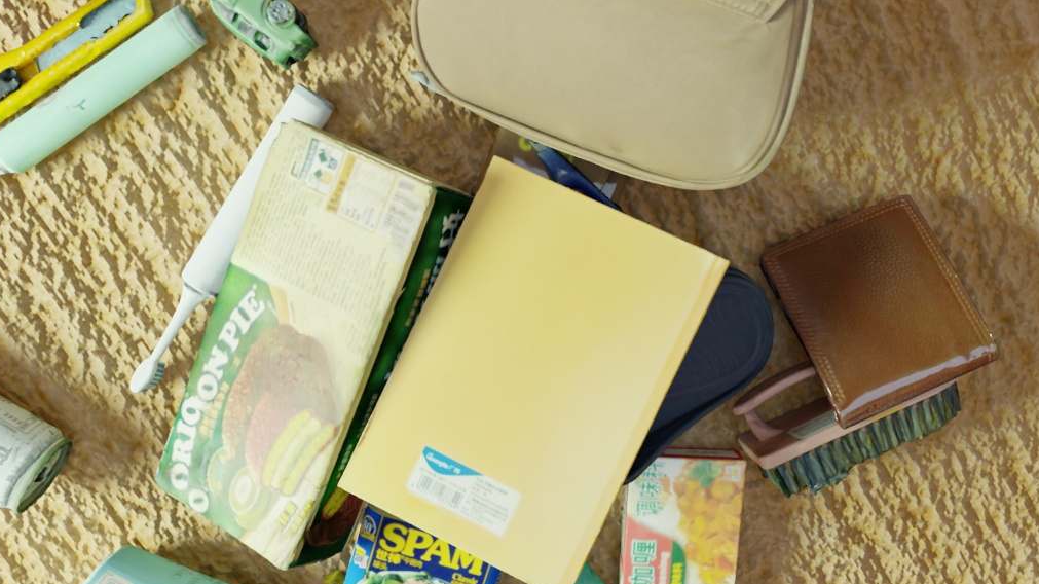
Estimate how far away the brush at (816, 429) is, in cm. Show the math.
Edges: (765, 477), (953, 380)
Physical size across the view ≈ 13.5 cm
Size in the image = √((953 − 765)² + (477 − 380)²) = 212 px
Focal length ≈ 940 px
Distance from the camera = focal length × physical size ÷ size in the image = 940 × 13.5 ÷ 212 = 59.9 cm
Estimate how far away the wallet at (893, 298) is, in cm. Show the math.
Edges: (832, 221), (921, 393)
Physical size across the view ≈ 11.9 cm
Size in the image = √((921 − 832)² + (393 − 221)²) = 194 px
Distance from the camera = focal length × physical size ÷ size in the image = 940 × 11.9 ÷ 194 = 57.7 cm
